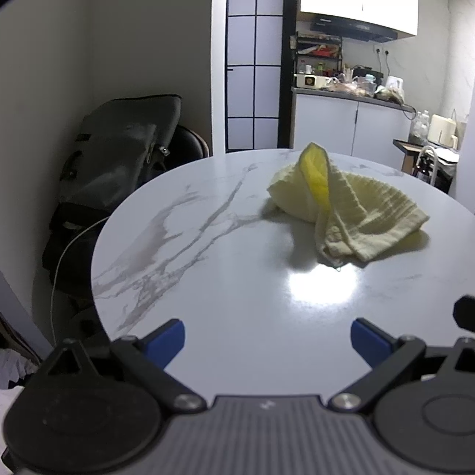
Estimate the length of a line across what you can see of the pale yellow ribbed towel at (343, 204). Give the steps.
Real size ≈ 13.3 cm
Opposite edges: (298, 159), (388, 249)
Apparent size = √((388 - 298)² + (249 - 159)²) = 127 px
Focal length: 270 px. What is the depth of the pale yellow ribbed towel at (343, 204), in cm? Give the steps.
Depth = focal length × real size / apparent size = 270 × 13.3 / 127 = 28.3 cm
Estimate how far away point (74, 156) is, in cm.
60.4
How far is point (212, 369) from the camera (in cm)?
16.1
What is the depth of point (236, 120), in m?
2.390
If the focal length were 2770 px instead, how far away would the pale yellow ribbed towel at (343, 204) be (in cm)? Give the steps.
Depth = focal length × real size / apparent size = 2770 × 13.3 / 127 = 290.1 cm
